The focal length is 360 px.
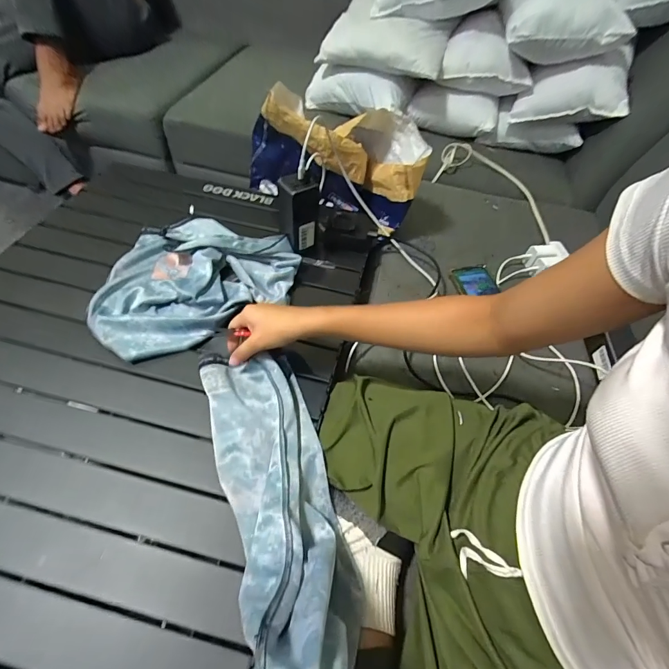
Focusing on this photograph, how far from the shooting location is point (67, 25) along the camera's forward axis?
115.5 centimetres

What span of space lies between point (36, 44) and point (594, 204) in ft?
5.181

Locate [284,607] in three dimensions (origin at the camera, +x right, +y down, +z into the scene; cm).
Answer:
(-4.1, 22.0, 29.0)

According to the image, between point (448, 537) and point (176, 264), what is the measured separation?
56.7cm

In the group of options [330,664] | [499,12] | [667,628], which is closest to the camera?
[667,628]

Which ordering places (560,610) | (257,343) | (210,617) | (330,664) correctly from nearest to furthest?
(330,664)
(560,610)
(210,617)
(257,343)

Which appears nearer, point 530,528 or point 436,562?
point 530,528

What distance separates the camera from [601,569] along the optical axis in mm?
254

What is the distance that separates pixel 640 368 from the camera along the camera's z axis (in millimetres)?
225

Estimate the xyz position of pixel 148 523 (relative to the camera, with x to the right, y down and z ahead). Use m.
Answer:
(-0.201, 0.204, 0.390)

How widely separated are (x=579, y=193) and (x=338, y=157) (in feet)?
2.015

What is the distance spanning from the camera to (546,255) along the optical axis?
71.4 centimetres

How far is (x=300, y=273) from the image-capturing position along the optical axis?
0.625 meters

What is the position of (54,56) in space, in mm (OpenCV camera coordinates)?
(-816, -812, 1052)

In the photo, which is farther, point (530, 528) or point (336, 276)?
point (336, 276)

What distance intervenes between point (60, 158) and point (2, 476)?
3.788ft

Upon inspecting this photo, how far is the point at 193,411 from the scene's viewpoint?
467 mm

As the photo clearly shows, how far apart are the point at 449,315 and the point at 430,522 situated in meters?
0.227

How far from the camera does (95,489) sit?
1.326ft

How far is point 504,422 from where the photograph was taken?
1.467ft

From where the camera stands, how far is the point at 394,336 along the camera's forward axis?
42.3 cm

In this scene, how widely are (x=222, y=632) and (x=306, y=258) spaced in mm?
516

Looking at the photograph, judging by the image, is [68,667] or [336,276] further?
[336,276]
